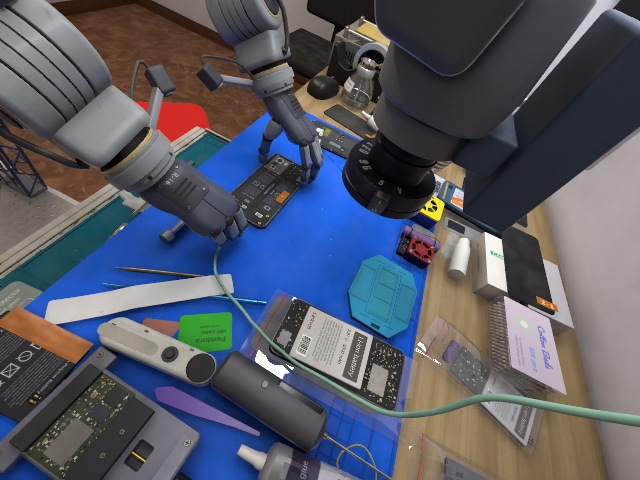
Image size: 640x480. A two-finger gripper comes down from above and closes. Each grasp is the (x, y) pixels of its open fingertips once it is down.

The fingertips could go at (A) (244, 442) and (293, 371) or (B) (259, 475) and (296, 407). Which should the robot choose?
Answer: A

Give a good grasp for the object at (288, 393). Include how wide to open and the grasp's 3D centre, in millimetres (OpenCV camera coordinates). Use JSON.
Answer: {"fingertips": [[249, 433], [284, 373]], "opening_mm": 60, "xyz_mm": [-51, 159, 276]}

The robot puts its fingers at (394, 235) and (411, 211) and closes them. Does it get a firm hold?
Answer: No

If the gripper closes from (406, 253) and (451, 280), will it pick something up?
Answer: No

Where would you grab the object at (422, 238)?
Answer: [[395, 232], [439, 255]]

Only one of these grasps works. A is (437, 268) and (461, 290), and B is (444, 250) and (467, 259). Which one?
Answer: B

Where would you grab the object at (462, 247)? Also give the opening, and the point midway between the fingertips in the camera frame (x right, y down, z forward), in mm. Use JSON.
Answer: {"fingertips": [[441, 267], [464, 284]], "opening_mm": 43, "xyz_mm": [214, 58, 452]}

